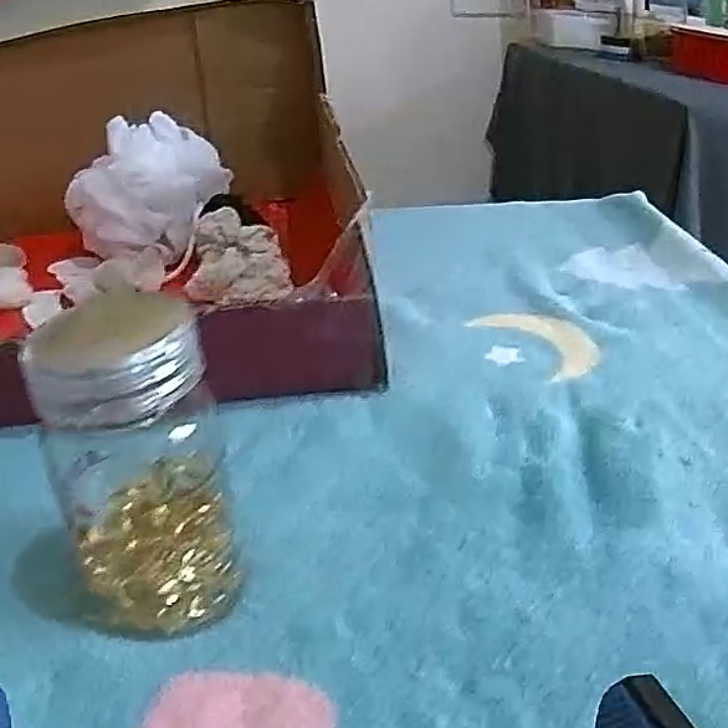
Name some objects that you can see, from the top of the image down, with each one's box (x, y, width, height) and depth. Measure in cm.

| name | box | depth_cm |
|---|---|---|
| white plastic bag | [65, 112, 167, 150] | 38.9 |
| glass jar | [21, 291, 221, 344] | 16.5 |

